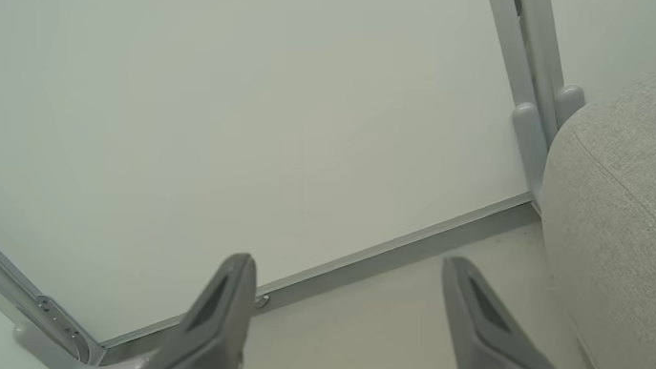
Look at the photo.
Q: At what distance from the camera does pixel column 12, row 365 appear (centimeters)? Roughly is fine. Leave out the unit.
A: 74
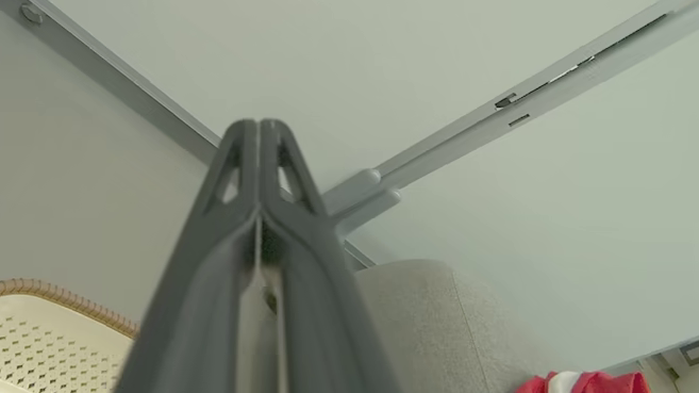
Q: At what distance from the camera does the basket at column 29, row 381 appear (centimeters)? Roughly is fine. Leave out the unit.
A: 45
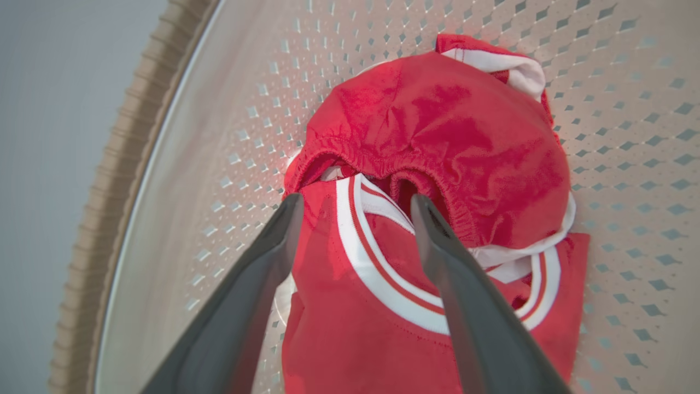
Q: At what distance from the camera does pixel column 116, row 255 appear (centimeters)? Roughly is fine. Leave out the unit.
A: 9
